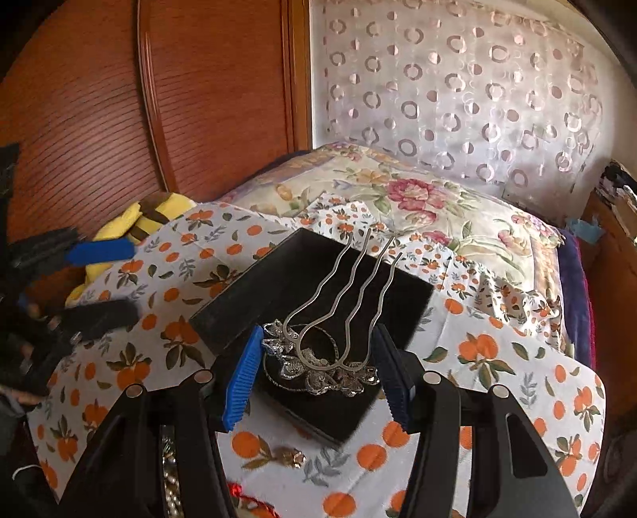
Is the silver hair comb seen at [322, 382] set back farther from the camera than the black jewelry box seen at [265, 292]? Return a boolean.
False
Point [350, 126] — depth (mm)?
1858 mm.
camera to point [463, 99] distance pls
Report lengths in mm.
1192 mm.
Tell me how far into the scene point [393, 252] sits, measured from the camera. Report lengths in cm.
66.6 cm.
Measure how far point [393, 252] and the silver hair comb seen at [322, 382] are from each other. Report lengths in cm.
60.5 cm.
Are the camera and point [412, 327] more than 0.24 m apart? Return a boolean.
False
